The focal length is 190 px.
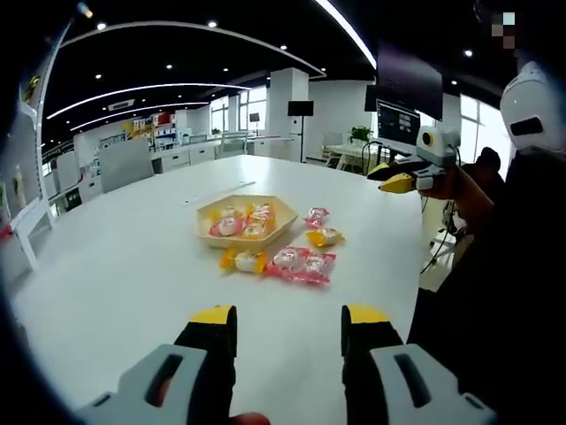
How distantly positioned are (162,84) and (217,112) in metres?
2.641

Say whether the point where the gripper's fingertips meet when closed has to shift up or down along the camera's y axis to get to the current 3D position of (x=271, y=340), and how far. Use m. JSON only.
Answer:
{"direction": "down", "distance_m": 0.083}

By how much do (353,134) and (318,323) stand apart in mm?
2986

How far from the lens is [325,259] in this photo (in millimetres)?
269

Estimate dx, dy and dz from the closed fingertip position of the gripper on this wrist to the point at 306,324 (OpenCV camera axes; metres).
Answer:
(0.023, 0.074, 0.064)

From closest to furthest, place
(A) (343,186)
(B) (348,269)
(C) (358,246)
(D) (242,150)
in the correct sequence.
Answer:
(B) (348,269) → (C) (358,246) → (A) (343,186) → (D) (242,150)

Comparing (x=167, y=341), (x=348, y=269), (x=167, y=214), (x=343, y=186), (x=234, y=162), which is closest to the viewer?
(x=167, y=341)

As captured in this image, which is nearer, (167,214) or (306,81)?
(167,214)

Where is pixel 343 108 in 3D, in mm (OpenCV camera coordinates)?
(1461, -2858, 4229)

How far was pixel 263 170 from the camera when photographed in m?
0.850

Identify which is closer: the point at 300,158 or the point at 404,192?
the point at 404,192

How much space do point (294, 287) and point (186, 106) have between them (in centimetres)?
766.4

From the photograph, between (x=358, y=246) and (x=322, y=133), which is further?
(x=322, y=133)

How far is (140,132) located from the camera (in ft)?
13.383

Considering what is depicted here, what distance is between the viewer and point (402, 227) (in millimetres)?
391

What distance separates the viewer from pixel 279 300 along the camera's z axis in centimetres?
22.0

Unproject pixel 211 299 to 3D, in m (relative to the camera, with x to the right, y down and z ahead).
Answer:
(-0.100, 0.109, 0.211)

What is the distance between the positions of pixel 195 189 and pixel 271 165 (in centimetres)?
47.2

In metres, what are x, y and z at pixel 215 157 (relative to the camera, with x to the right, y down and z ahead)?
(-1.067, -0.852, 2.472)

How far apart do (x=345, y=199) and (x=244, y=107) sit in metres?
6.378

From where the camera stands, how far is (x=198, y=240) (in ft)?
1.087

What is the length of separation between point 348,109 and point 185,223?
5058 mm

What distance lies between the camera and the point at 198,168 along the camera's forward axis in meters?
0.934

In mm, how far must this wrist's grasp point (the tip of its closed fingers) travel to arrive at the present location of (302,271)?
133

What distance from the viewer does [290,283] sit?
247 mm

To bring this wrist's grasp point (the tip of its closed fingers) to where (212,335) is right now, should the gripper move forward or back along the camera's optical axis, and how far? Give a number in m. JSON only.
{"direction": "back", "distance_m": 0.064}

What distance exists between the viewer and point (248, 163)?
1.004m
